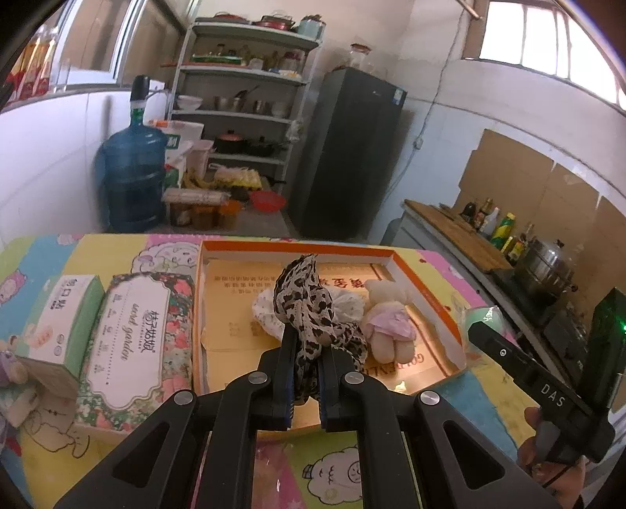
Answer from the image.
> I'd like the distance from the camera to the spot at (176, 364). Use meters. Round it.
0.13 meters
> Looking at this photo, what's the depth of the spot at (246, 164), in meters? Round it.
1.83 meters
> Which of these is closer to the viewer: the spot at (193, 397) or the spot at (333, 95)?
the spot at (193, 397)
> Can you tell how much farther the camera is from the spot at (373, 202) than from the spot at (374, 403), in meters? Round it.
2.04 meters
> What distance is the spot at (330, 462) from the camera at, in meters? Round it.
0.14 meters
